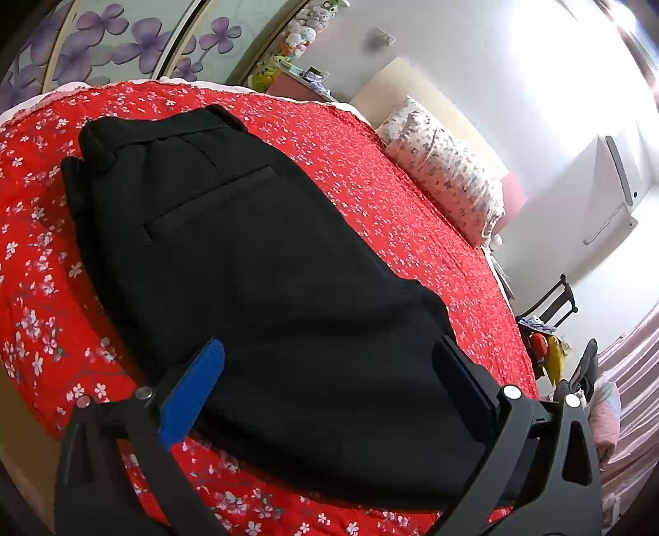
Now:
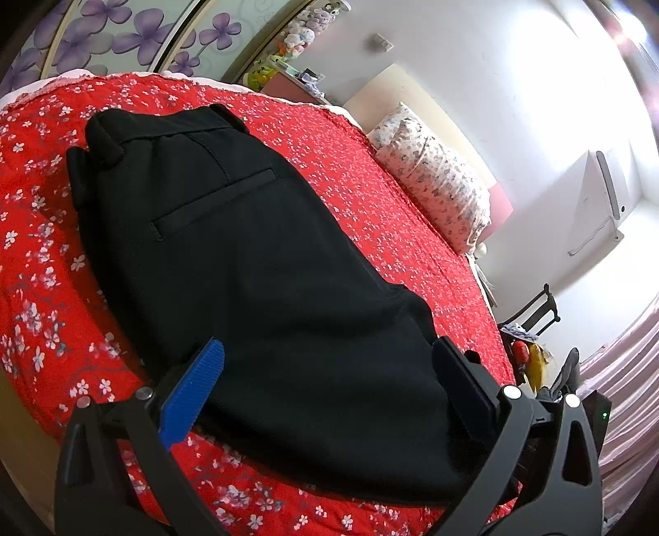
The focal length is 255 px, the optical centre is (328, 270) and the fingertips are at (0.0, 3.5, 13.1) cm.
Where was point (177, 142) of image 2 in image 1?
[171, 144]
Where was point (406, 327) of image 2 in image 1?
[418, 324]
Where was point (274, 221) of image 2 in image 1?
[274, 220]
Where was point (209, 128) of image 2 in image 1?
[204, 129]
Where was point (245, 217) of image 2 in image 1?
[242, 218]
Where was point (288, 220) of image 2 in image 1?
[290, 219]
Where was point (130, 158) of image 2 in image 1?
[122, 164]
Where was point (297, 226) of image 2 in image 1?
[299, 224]
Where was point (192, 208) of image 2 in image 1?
[185, 209]
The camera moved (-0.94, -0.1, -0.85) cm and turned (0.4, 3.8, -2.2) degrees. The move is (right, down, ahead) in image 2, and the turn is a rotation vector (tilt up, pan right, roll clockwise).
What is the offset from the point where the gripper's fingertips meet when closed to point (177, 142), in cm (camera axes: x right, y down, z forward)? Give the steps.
Same point in image 1: (171, 144)
Lens distortion: too large to triangulate
Depth by eye ≈ 13.3 cm
Right of the camera ≈ -10.1 cm
Down from the camera ≈ -8.6 cm
Offset = (right, down, depth) - fingertips = (-10.1, -8.6, 13.3) - (0.0, 3.5, 13.1) = (-10.1, -12.1, 0.2) cm
Between the fingers? no
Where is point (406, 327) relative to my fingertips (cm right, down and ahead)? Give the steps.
Same point in image 1: (418, 324)
Lens distortion: small
Corrected for the turn = (418, 324) rotated by (-0.4, -3.8, 2.2) degrees = (397, 328)
Disparity in x = 397 - 406 = -9 px, too small to triangulate
Depth by eye ≈ 23.6 cm
Right of the camera ≈ 7.6 cm
Down from the camera ≈ 5.7 cm
Offset = (right, down, depth) - fingertips = (7.6, 5.7, 23.6) - (0.0, 3.5, 13.1) = (7.6, 2.2, 10.5) cm
Between the fingers? no
